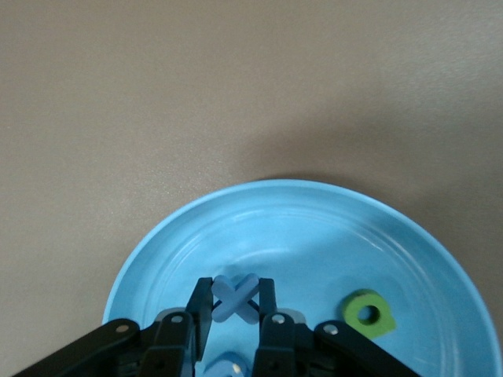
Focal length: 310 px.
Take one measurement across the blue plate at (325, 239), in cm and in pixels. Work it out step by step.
Real size ≈ 16.1 cm
Opposite edges: (142, 240), (480, 297)
Size in the image = √((480 - 142)² + (297 - 240)²) = 343 px
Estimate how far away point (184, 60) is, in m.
0.17
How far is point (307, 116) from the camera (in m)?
0.17
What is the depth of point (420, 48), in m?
0.15
